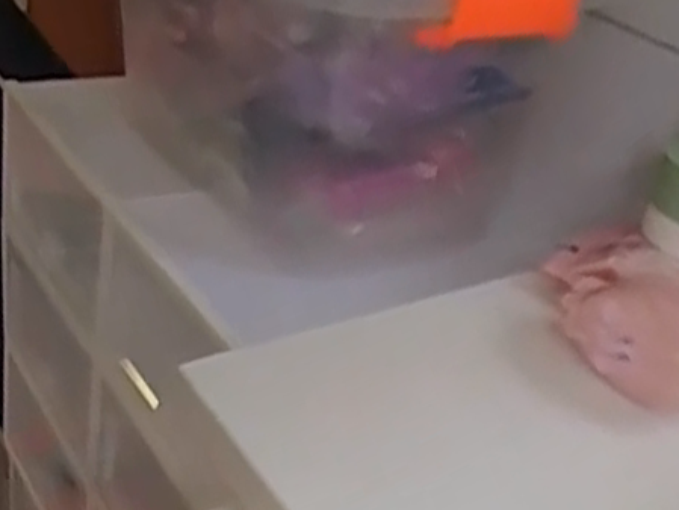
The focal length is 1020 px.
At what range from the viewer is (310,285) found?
0.629 m

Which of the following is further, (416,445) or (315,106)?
(315,106)

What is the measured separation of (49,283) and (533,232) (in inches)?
14.41

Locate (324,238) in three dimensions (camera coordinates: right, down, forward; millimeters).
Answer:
(-9, -10, 609)

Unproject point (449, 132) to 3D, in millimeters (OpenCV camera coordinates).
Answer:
(66, -73, 614)

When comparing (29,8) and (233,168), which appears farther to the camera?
(29,8)

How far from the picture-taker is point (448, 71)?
1.866ft

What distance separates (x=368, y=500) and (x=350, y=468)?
0.62 inches

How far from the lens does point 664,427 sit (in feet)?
1.568

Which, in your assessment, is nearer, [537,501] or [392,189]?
[537,501]

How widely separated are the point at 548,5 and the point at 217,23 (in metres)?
0.204

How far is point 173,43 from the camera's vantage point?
690 millimetres

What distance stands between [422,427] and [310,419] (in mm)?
51

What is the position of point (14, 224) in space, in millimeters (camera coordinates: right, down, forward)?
(-271, -25, 830)

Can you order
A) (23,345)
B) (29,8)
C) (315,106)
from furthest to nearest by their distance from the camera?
(29,8), (23,345), (315,106)

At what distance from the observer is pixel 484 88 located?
23.46 inches

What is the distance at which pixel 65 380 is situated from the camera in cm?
80.3

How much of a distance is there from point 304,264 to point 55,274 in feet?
0.800

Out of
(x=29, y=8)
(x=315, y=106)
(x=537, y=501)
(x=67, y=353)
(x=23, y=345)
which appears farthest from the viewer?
(x=29, y=8)

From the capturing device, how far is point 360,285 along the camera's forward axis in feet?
2.081

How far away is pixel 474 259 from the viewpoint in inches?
26.84

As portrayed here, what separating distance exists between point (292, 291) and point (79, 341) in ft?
0.672

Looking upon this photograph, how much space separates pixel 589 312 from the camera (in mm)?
502
